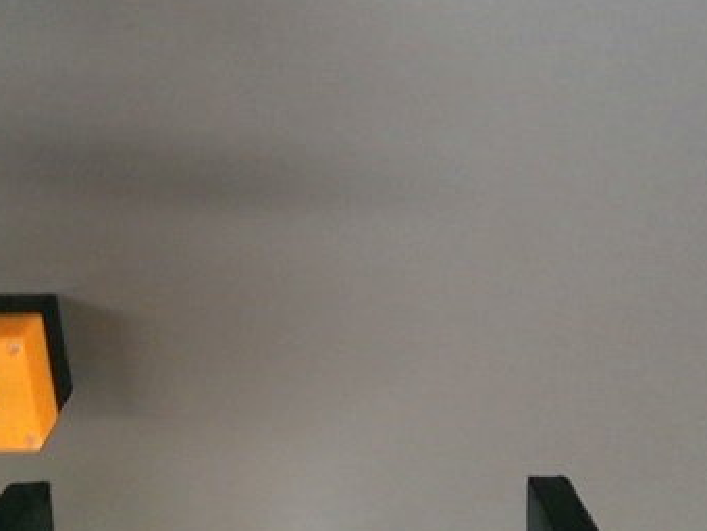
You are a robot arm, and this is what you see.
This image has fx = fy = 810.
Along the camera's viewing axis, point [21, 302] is 526 mm out.
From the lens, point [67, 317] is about 539 mm away.
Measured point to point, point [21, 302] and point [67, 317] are 31 mm apart.
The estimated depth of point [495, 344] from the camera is 551 mm.
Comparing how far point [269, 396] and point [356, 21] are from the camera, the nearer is point [356, 21].
